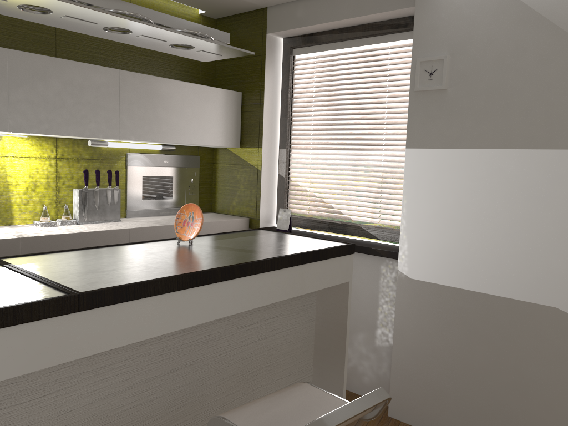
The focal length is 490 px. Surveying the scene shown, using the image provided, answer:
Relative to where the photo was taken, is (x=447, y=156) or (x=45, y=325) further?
(x=447, y=156)

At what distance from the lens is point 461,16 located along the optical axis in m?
2.62

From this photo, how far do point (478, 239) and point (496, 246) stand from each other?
3.7 inches

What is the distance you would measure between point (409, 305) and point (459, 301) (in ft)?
1.00

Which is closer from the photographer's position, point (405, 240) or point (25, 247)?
point (25, 247)

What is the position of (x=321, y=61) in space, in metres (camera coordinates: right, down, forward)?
(0.28, -1.10, 3.59)

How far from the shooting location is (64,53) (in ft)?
10.2

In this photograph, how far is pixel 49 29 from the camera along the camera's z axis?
9.92 ft

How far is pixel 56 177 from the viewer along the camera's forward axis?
10.3 ft

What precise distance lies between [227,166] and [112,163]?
94cm

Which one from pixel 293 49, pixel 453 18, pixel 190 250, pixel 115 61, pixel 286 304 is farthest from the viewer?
pixel 293 49

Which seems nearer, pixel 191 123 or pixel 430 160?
pixel 430 160

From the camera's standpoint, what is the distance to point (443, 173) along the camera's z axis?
8.96 feet

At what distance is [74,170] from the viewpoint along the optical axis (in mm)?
3230

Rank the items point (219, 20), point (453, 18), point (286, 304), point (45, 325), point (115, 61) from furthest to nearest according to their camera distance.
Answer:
point (219, 20) > point (115, 61) > point (453, 18) > point (286, 304) > point (45, 325)

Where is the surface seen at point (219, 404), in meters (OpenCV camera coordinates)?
(-0.29, 0.85, 2.19)

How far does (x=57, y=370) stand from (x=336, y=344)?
1.44 metres

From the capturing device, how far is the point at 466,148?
2641 mm

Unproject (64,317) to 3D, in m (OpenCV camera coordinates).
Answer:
(-0.62, 0.30, 1.39)

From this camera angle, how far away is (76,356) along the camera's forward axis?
1.43 metres

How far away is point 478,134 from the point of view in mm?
2595

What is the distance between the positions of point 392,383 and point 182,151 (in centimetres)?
229

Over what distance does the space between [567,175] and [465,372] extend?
3.84ft
